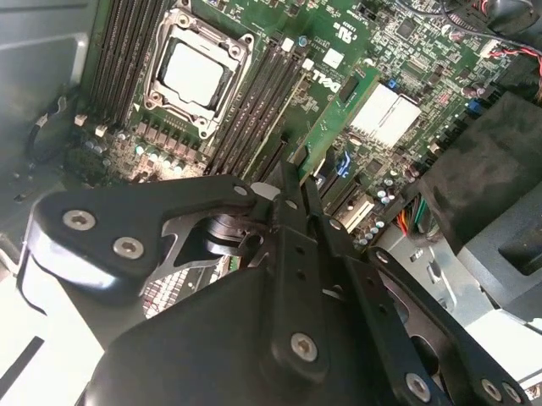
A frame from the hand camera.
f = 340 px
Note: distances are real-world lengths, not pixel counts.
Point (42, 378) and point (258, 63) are 164 centimeters apart.
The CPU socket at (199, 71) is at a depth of 28 centimeters.
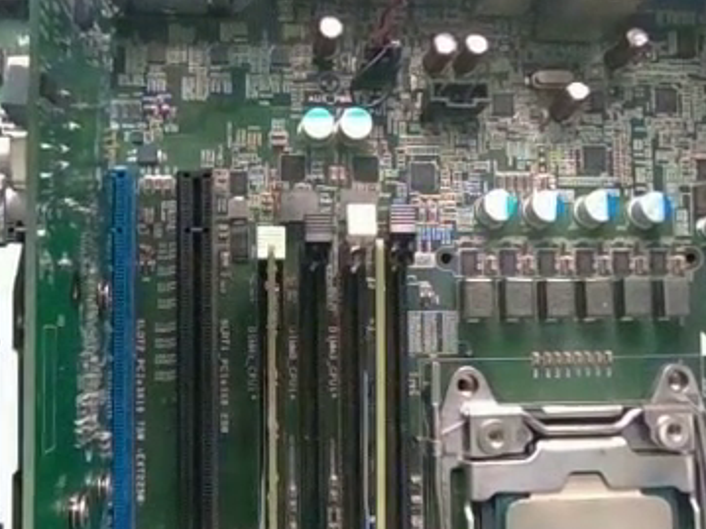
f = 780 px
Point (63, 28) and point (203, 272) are 7 centimeters apart.
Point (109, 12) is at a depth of 18 centimeters.
